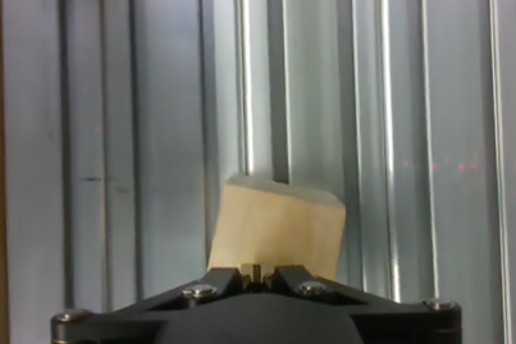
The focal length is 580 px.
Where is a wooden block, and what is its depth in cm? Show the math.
Position in the image: (279, 229)
Endpoints: (217, 220), (341, 241)
Apparent size = sqrt((341 - 217)^2 + (241 - 220)^2) = 126 px
True size ≈ 5.8 cm
Depth = focal length * true size / apparent size = 580 * 5.8 / 126 = 26.7 cm
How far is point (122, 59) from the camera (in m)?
0.329
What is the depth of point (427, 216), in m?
0.327
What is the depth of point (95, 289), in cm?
32.5
